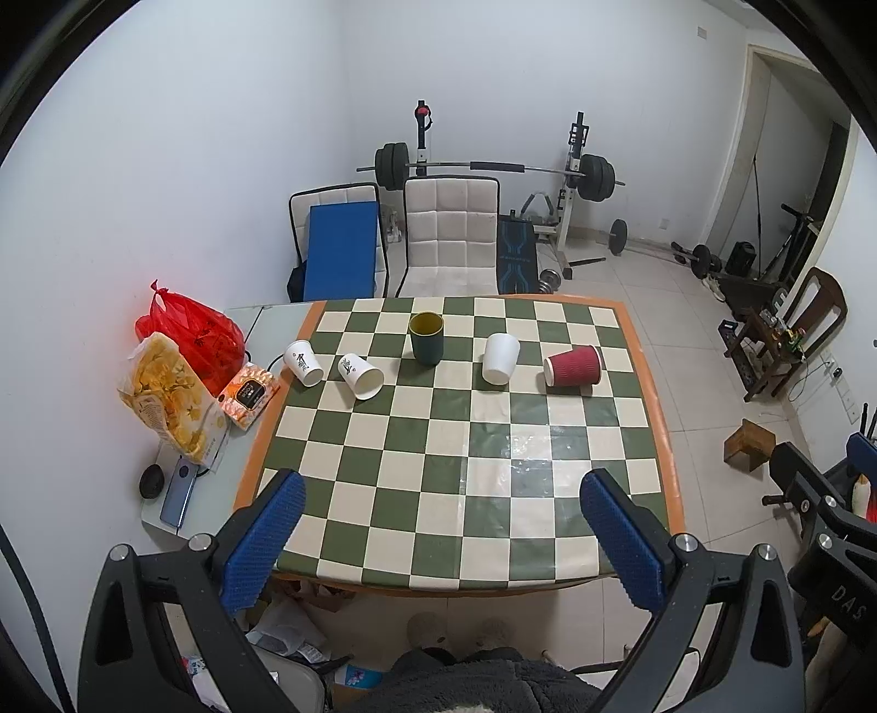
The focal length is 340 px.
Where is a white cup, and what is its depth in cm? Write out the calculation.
Position in the image: (500, 350)
Endpoints: (494, 384), (505, 333)
Size in the image = √((505 − 494)² + (384 − 333)²) = 52 px
True size ≈ 11.0 cm
Distance = focal length × true size / size in the image = 340 × 11.0 / 52 = 71.9 cm
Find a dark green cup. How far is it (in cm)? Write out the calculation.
Position in the image: (425, 325)
Endpoints: (426, 312), (426, 365)
Size in the image = 365 − 312 = 53 px
True size ≈ 11.5 cm
Distance = focal length × true size / size in the image = 340 × 11.5 / 53 = 73.8 cm
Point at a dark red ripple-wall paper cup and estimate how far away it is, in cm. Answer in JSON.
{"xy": [576, 367], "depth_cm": 65.1}
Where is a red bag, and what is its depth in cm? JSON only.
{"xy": [208, 340], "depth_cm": 65.2}
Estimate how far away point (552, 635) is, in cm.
88.6
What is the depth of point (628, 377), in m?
0.714
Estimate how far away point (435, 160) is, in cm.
204.6
